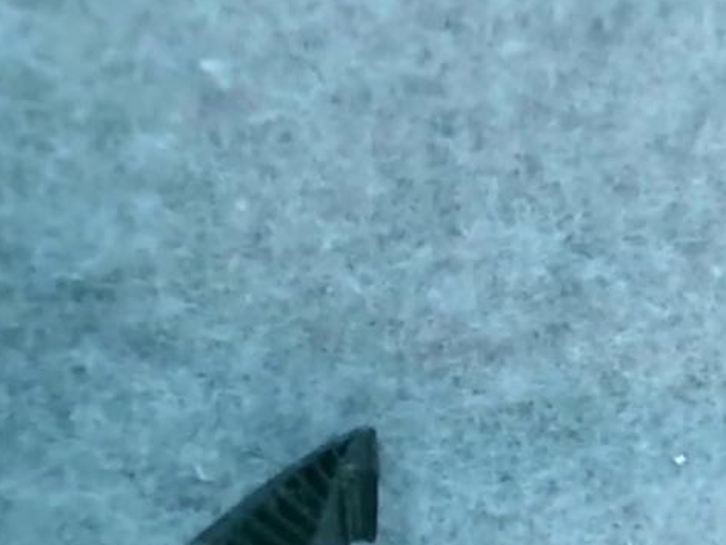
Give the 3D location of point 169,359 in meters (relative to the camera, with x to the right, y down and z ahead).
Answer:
(-0.030, 0.014, 0.112)

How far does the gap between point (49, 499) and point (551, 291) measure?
0.284 feet

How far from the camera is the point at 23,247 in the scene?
0.111m

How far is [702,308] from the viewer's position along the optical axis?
0.117 metres

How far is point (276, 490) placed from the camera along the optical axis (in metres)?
0.099

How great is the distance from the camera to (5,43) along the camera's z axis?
0.367ft

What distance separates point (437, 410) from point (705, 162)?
6.3 cm

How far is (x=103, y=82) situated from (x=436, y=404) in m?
0.072

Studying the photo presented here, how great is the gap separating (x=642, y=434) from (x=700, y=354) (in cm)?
1.8

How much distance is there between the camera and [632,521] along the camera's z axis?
11.6 cm

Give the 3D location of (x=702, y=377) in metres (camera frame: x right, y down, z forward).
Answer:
(0.060, 0.019, 0.117)

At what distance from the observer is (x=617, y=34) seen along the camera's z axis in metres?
0.117

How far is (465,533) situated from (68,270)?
0.076 m

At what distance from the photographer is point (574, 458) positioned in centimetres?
11.5

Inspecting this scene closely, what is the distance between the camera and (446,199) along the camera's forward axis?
0.115 metres

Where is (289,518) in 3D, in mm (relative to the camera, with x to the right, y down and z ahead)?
(-10, 34, 96)

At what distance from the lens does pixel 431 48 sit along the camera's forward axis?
0.379 ft

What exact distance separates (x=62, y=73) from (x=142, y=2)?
0.016 metres
